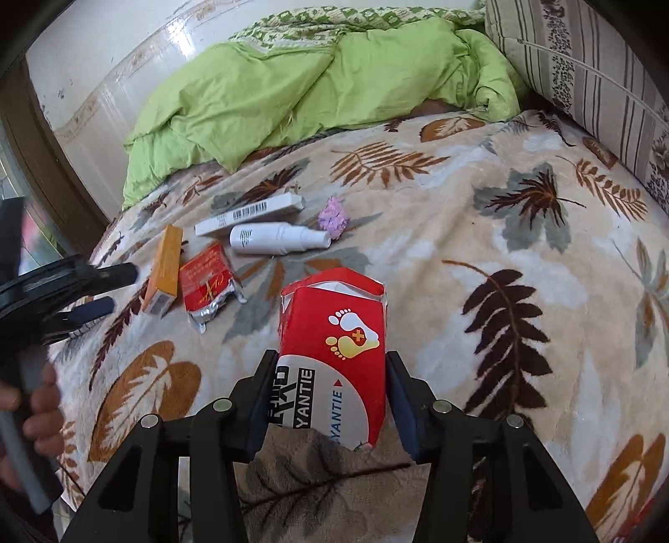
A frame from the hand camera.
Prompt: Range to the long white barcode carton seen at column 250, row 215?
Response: About 23.2 centimetres.

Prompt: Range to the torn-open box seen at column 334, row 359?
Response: About 10.0 centimetres.

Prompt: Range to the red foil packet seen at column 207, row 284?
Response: About 21.1 centimetres.

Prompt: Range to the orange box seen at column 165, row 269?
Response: About 22.0 centimetres.

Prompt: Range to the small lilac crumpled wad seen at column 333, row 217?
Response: About 22.4 centimetres.

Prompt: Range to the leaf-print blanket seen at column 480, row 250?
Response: About 17.1 centimetres.

